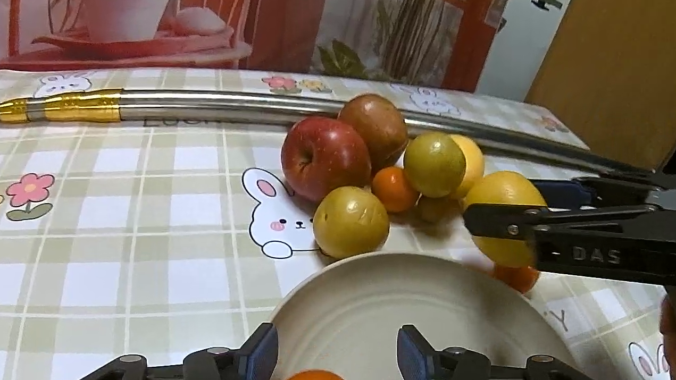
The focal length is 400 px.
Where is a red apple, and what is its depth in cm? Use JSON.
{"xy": [323, 154], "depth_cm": 25.8}
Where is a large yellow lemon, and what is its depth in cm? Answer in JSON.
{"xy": [506, 185], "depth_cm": 22.2}
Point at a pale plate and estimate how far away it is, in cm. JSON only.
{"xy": [341, 320], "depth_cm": 21.6}
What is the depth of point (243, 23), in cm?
57.6
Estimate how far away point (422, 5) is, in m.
0.64
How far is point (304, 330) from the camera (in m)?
0.20
